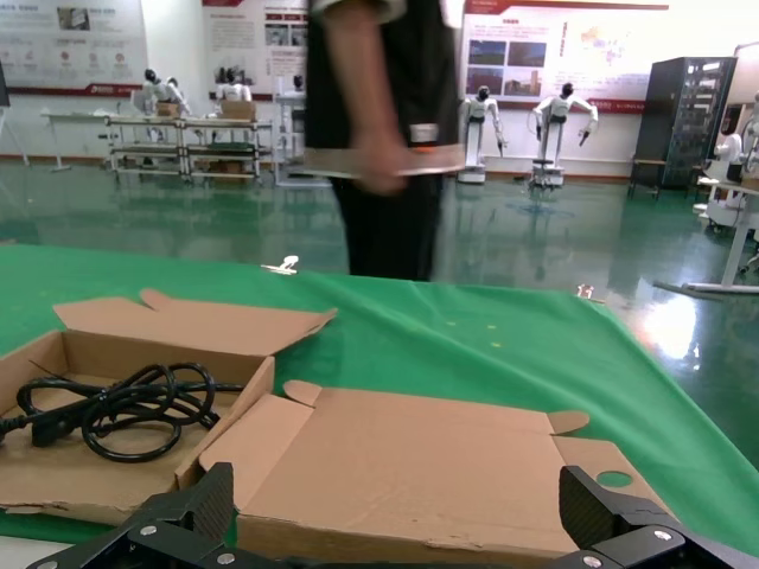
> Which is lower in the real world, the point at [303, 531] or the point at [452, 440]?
the point at [452, 440]
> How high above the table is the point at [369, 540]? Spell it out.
five centimetres
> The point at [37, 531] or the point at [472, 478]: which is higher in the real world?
the point at [472, 478]
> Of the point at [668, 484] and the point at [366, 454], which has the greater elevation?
the point at [366, 454]
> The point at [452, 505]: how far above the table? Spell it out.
three centimetres
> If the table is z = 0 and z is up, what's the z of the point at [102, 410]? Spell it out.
four centimetres
